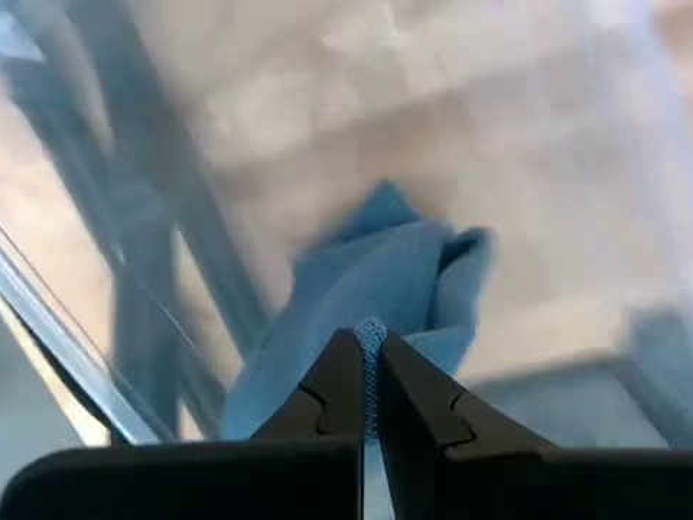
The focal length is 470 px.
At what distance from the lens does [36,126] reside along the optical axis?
0.983ft

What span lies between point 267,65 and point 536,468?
26.6cm

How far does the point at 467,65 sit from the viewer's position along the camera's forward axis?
24.9 centimetres

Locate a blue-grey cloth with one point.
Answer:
(384, 282)

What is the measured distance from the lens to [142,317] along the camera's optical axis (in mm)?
343

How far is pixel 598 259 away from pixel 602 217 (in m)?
0.03

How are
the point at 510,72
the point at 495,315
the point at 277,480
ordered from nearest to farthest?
the point at 277,480 < the point at 510,72 < the point at 495,315

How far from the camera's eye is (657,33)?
0.764 ft

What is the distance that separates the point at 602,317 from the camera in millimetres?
290

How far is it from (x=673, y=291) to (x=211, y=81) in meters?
0.30

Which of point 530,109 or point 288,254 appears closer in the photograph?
point 530,109

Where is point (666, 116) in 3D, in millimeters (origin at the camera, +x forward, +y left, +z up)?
(245, -163, 73)

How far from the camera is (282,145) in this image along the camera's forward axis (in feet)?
0.92

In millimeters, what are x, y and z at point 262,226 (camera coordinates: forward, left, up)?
(302, 55, 22)

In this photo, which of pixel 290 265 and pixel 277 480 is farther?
pixel 290 265

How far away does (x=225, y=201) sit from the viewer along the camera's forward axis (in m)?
0.30

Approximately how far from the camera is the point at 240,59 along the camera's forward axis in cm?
26.5

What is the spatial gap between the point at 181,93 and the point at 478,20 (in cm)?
17.2
